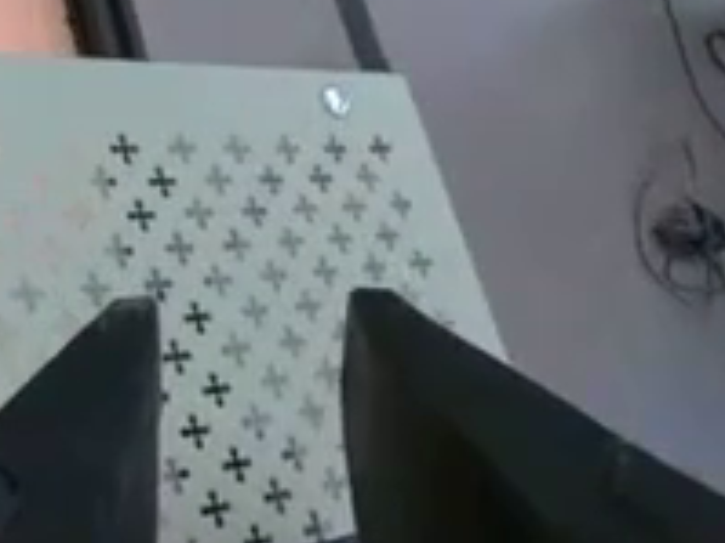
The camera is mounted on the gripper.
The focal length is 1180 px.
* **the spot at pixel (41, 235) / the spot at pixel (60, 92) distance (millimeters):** 36
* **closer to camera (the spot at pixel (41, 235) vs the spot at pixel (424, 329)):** spot at pixel (424, 329)
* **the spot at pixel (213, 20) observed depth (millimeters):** 1753
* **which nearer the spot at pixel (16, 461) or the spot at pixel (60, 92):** spot at pixel (16, 461)
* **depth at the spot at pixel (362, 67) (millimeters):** 1945
